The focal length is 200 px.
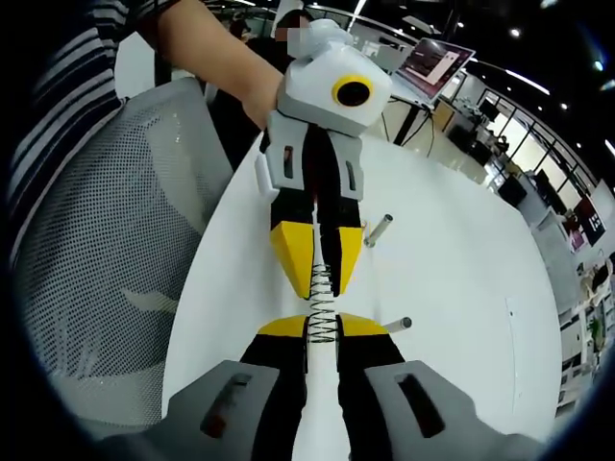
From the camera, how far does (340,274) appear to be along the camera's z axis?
129mm

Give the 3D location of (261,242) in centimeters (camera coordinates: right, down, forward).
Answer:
(-6.5, 1.9, 23.8)

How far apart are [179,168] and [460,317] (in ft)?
1.466

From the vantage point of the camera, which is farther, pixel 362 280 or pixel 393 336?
pixel 362 280

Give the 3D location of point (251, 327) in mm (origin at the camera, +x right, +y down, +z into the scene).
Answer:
(-64, 99, 176)

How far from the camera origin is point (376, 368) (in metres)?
0.055

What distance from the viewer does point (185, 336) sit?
0.488ft

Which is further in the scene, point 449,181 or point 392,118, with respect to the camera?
point 392,118

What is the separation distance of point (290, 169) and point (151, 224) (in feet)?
0.561

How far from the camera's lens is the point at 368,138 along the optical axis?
0.501m

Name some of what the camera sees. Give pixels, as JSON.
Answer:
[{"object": "spring", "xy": [322, 297]}]

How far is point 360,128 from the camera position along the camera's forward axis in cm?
14.7

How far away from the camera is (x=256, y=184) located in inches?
11.60

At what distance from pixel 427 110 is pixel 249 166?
1.638 feet

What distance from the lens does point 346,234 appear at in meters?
0.138

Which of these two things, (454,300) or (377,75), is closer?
(377,75)

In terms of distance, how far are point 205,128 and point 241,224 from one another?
5.88 inches

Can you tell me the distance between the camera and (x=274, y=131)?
13.1 centimetres
